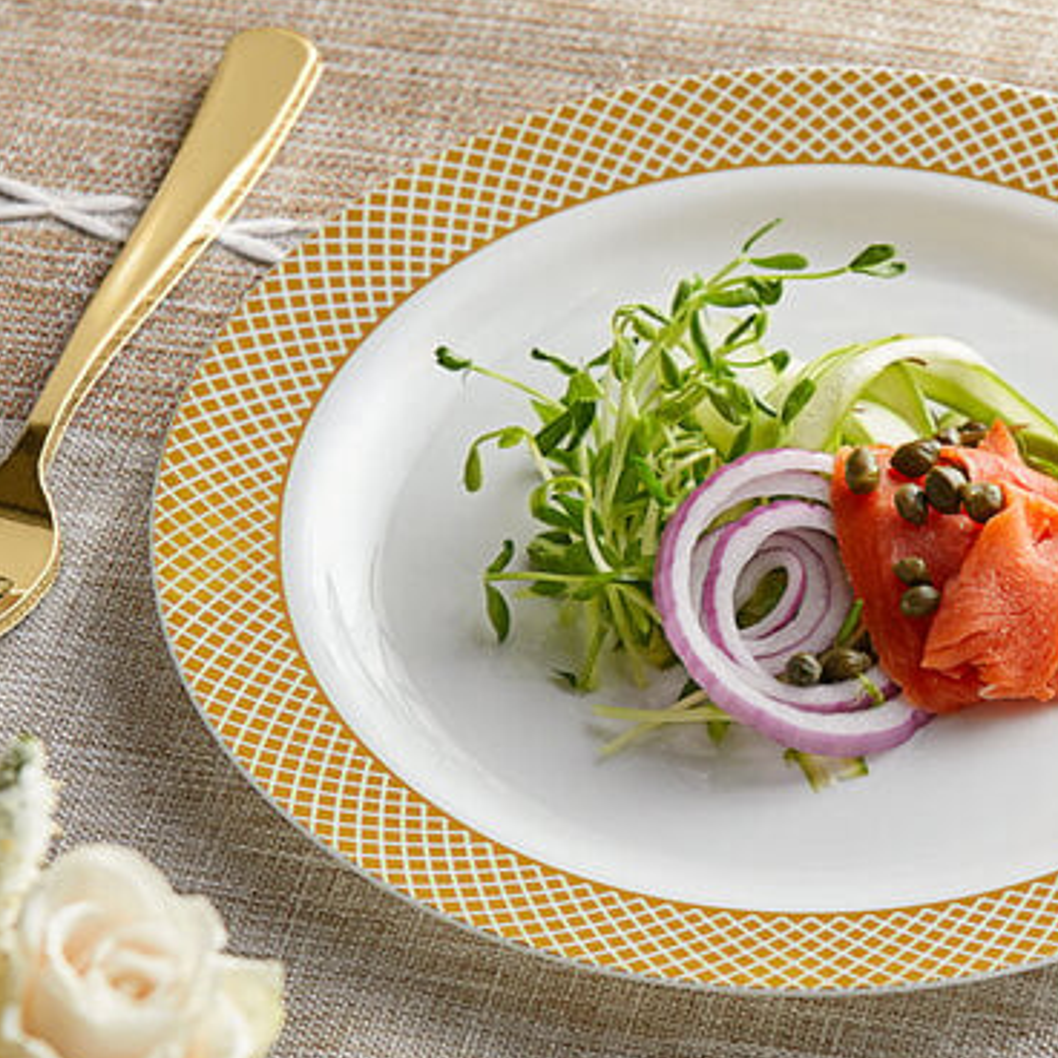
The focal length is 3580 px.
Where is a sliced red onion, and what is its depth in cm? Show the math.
Location: (723, 582)
Edge pixels: (717, 470), (829, 754)
Span in the image = √((829 - 717)² + (754 - 470)²) = 305 px
Physical span ≈ 5.0 cm
Distance from the camera = focal length × physical span / span in the image = 3580 × 5.0 / 305 = 58.7 cm
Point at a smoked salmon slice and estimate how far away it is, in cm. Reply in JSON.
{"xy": [1007, 590], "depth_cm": 55.8}
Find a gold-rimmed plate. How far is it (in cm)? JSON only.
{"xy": [970, 806], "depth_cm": 56.3}
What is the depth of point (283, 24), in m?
0.717
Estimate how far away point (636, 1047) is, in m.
0.541
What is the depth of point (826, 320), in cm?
64.2
